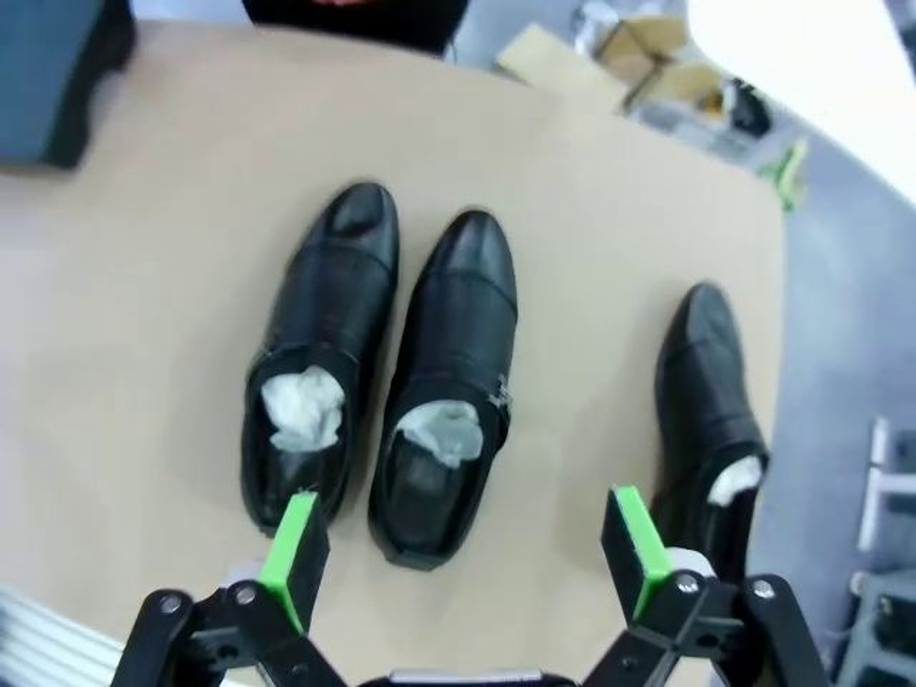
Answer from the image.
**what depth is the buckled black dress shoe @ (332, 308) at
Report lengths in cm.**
33.5 centimeters

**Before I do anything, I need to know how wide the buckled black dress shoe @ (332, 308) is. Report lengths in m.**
0.075 meters

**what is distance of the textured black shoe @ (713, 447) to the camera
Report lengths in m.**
0.350 meters

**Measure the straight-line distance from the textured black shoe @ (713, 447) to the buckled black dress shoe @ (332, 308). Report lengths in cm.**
28.9 centimeters

